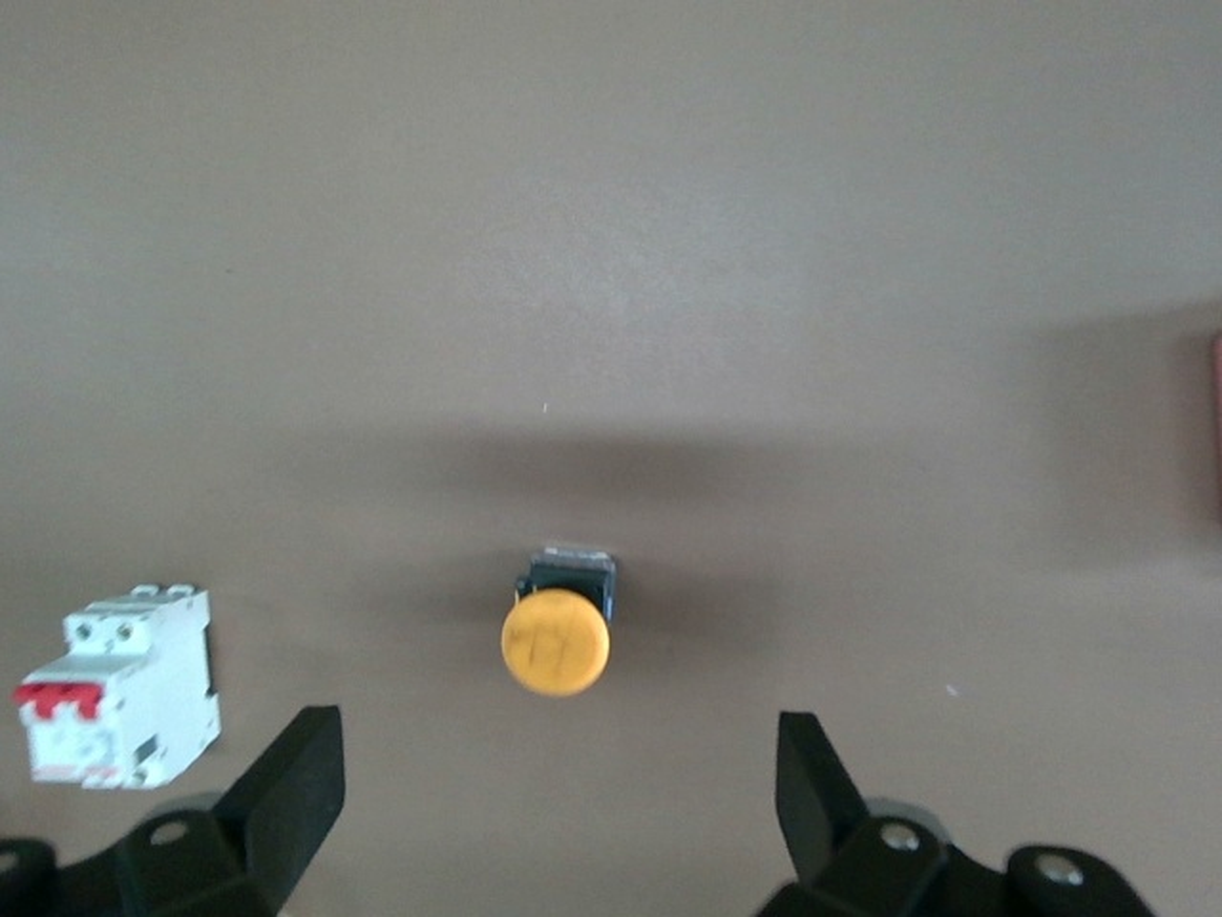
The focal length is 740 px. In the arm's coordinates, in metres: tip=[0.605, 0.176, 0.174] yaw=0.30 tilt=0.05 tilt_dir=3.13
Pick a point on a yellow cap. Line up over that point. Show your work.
Yellow cap: at (554, 639)
Going straight down, the gripper lands at: (603, 566)
Offset right in the image ~ -0.015 m
Offset up in the image ~ -0.014 m
Image right, in the arm's axes = (cos(yaw), sin(yaw)) = (cos(0.30), sin(0.30)) = (0.955, 0.296)
Image up, in the arm's axes = (-sin(yaw), cos(yaw)) = (-0.296, 0.955)
Move = offset right * image right + offset up * image up = -0.015 * (0.955, 0.296) + (-0.014) * (-0.296, 0.955) = (-0.010, -0.018) m
Goal = tip + move = (0.605, 0.176) + (-0.010, -0.018) = (0.595, 0.158) m
Length of the move = sqrt((-0.010)**2 + (-0.018)**2) = 0.021 m
Lined up before moving (within 0.02 m)? 0.021 >= 0.02, so no
